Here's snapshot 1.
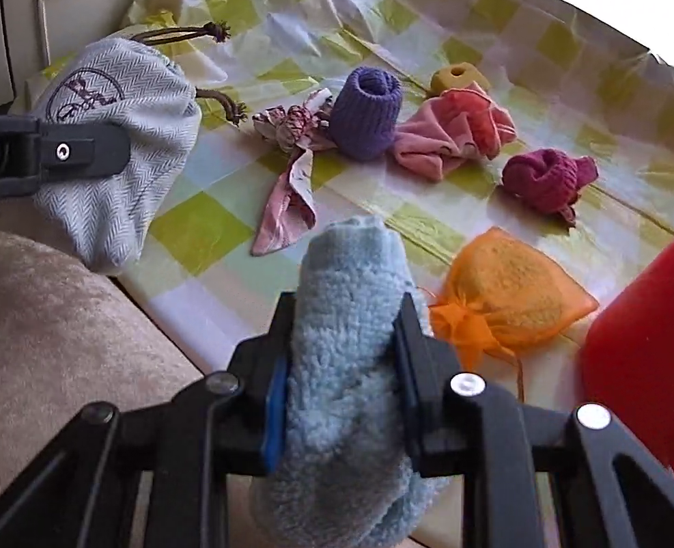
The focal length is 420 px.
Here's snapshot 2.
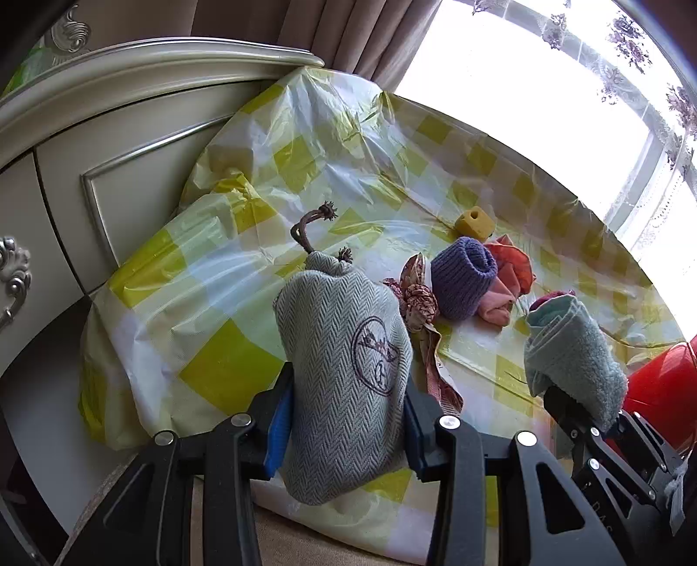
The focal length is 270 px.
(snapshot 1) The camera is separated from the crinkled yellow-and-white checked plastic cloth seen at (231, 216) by 283 millimeters.
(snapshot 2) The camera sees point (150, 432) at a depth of 115 millimeters.
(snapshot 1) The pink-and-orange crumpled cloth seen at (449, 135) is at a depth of 365 millimeters.
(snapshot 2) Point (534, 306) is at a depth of 285 millimeters.
